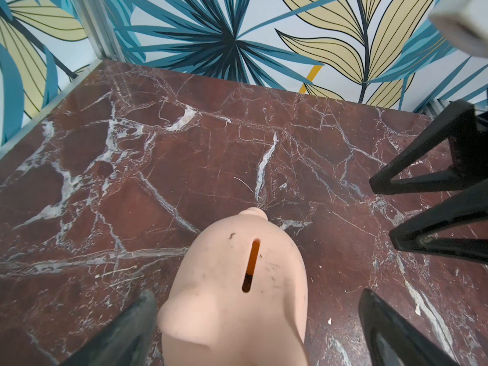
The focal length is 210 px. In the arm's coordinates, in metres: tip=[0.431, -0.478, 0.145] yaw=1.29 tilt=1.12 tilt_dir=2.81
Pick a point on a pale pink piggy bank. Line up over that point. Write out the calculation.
Pale pink piggy bank: at (231, 315)
Spot straight below the gripper: (252, 306)
Offset right in the picture ≈ -0.011 m
Offset up in the picture ≈ -0.005 m
Picture right, in the arm's axes = (cos(yaw), sin(yaw)) = (cos(1.29), sin(1.29)) = (0.277, 0.961)
Picture up, in the arm's axes = (-sin(yaw), cos(yaw)) = (-0.961, 0.277)
Move = offset right · picture right + offset up · picture up = -0.011 · (0.277, 0.961) + (-0.005) · (-0.961, 0.277) = (0.002, -0.012) m
Target = tip + move = (0.431, -0.478) + (0.002, -0.012) = (0.433, -0.490) m
Distance to move = √(0.002² + (-0.012)²) = 0.012 m
Lined up before the move (within 0.02 m)? 0.012 < 0.02, so yes
